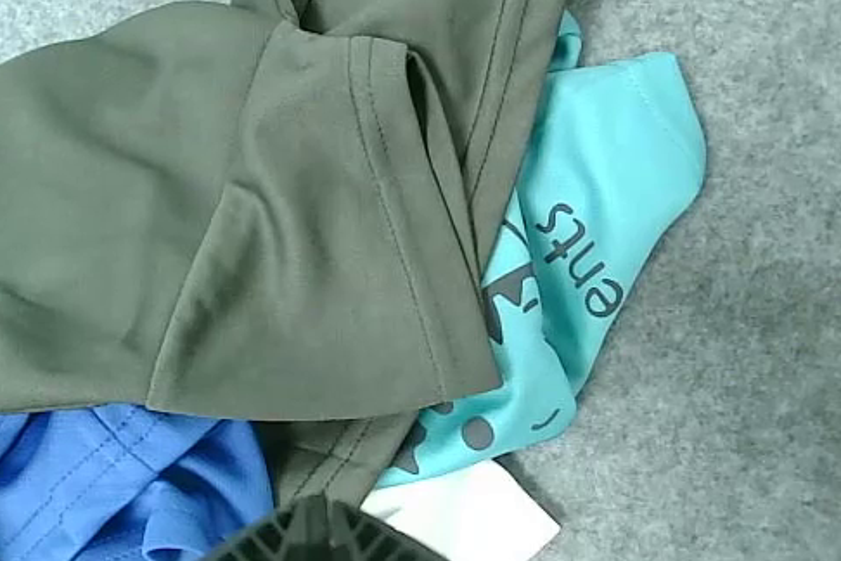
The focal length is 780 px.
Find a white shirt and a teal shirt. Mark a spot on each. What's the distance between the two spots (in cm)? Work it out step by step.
White shirt: pixel (457, 523), depth: about 25.7 cm
Teal shirt: pixel (585, 246), depth: about 26.0 cm
Gap across the image: about 10.1 cm
Depth gap = 26.0 - 25.7 = 0.3 cm
Total distance = sqrt(gap across the image^2 + depth gap^2) = sqrt(10.1^2 + 0.3^2) = 10.1 cm
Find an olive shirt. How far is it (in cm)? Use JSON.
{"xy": [168, 212], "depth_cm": 24.8}
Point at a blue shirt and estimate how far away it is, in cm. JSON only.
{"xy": [33, 523], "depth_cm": 22.8}
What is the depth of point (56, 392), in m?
0.207
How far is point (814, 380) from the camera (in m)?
0.261
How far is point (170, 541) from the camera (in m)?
0.205
